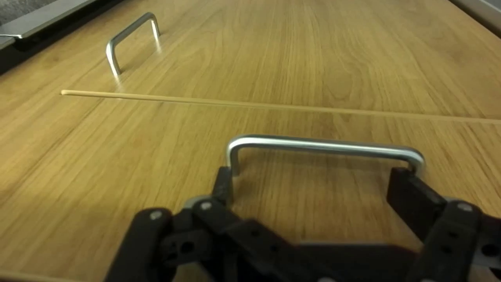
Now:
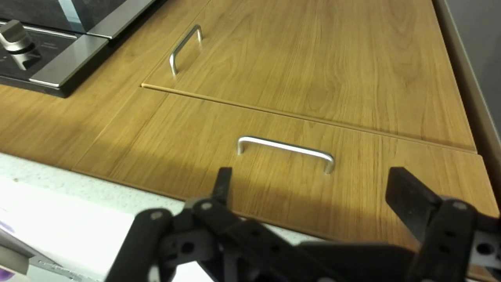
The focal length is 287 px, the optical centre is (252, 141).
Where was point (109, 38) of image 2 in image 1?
[17, 37]
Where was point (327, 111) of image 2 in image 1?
[361, 98]
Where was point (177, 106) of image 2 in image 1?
[116, 114]
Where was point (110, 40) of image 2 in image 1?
[19, 41]
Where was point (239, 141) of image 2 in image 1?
[232, 150]
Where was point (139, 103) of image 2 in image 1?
[51, 117]
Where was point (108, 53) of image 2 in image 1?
[18, 58]
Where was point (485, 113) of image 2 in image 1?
out of view
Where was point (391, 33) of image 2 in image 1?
[403, 13]
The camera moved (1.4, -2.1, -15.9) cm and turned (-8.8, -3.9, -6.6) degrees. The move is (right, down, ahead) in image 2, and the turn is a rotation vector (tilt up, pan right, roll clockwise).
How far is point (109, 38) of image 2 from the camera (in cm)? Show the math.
In image 1: (17, 37)
Lens distortion: small
Without the rotation = (17, 37) rotated by (8.8, 3.9, 6.6) degrees = (48, -36)
Disparity in y = -36 - 38 = -74 px
Pixels from centre = -36 - 141 = -177 px
Depth = (focal length · move down - pixels from centre · move ahead) / disparity = (287 · (-2.1) - (-177) · (-15.9)) / (-74) = (-602.7 - 2814.3) / (-74) = -3417 / (-74) = 46.2 cm
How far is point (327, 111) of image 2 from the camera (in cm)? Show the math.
In image 1: (361, 98)
Lens distortion: small
Without the rotation = (361, 98) rotated by (8.8, 3.9, 6.6) degrees = (395, 65)
Disparity in x = 395 - 327 = 68 px
Pixels from centre = 395 - 252 = 143 px
Depth = (focal length · move right - pixels from centre · move ahead) / disparity = (287 · 1.4 - 143 · (-15.9)) / 68 = (401.8 - (-2273.7)) / 68 = 2675.5 / 68 = 39.3 cm
